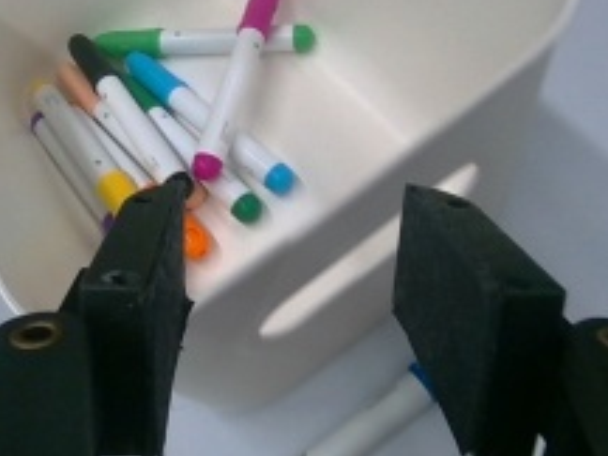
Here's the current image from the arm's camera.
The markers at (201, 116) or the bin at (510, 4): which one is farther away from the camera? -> The markers
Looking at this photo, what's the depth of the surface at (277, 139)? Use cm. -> 32.5 centimeters
